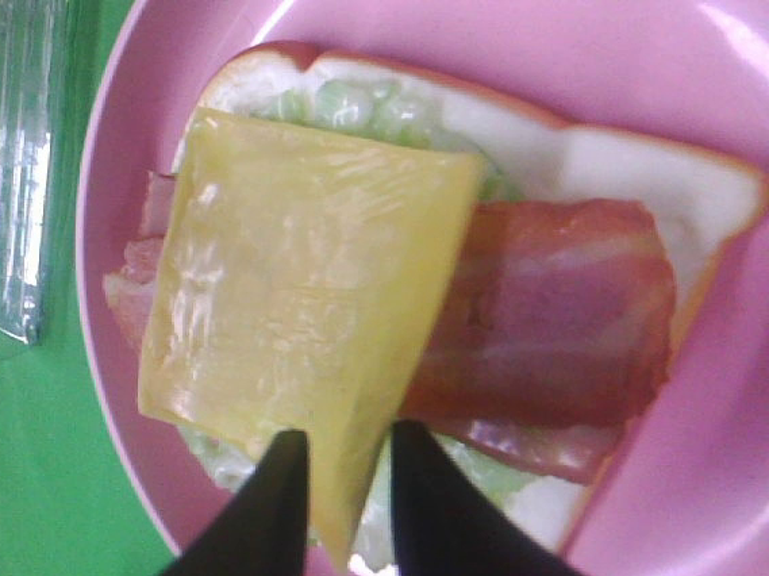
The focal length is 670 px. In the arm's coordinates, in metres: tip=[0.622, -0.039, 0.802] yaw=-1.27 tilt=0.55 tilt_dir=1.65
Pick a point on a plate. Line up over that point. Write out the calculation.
Plate: at (671, 534)
Going straight down, the gripper lands at: (362, 454)
Gap right in the image ≈ 0.053 m
Gap up in the image ≈ -0.026 m
Image right, in the arm's axes = (cos(yaw), sin(yaw)) = (cos(-1.27), sin(-1.27)) = (0.296, -0.955)
Image up, in the arm's axes = (-sin(yaw), cos(yaw)) = (0.955, 0.296)
Move = gap right × image right + gap up × image up = 0.053 × (0.296, -0.955) + (-0.026) × (0.955, 0.296) = (-0.009, -0.058) m
Goal = tip + move = (0.622, -0.039) + (-0.009, -0.058) = (0.613, -0.097) m
Distance to move = √((-0.009)² + (-0.058)²) = 0.059 m
Lined up already (within 0.02 m)? 0.059 ≥ 0.02, so no
